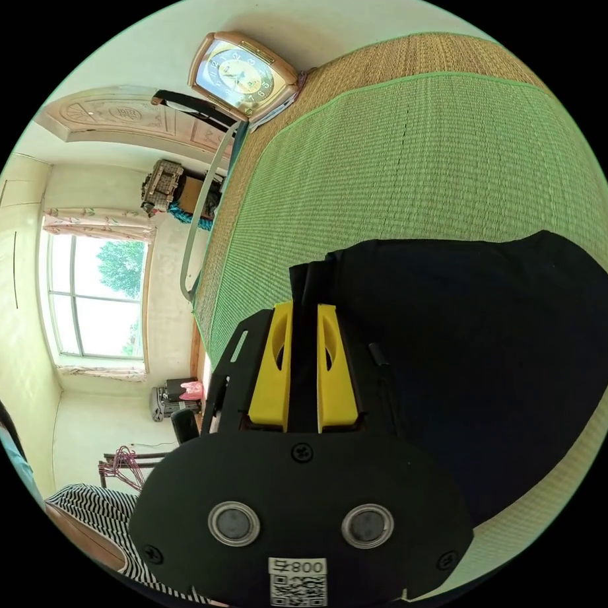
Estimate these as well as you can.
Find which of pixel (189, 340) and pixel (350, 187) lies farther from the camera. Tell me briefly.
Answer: Farther: pixel (189, 340)
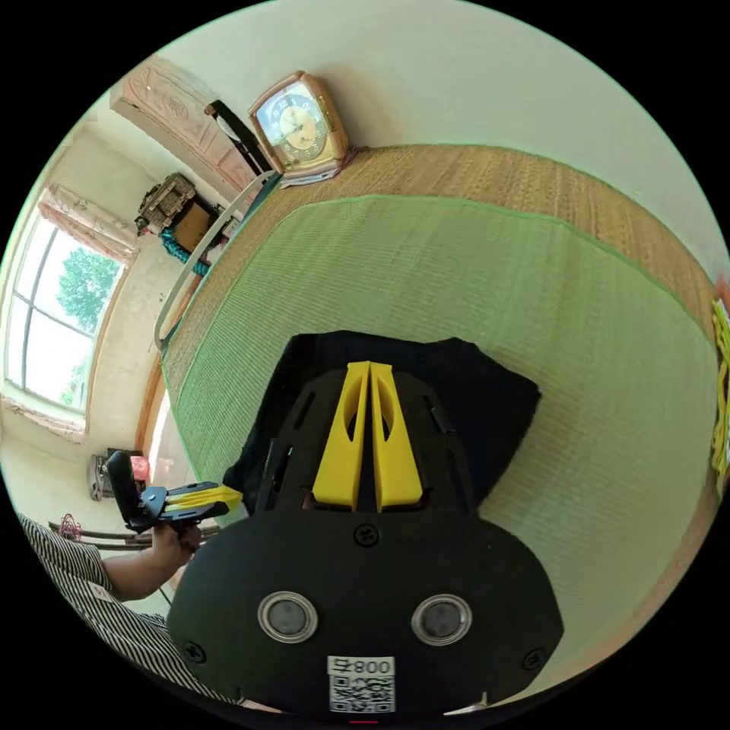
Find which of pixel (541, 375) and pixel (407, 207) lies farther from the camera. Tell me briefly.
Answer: Farther: pixel (407, 207)
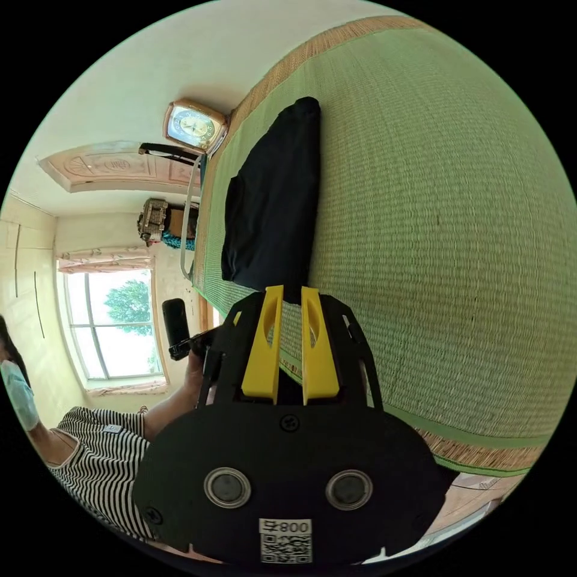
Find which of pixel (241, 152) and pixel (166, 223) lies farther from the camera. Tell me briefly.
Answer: Farther: pixel (166, 223)
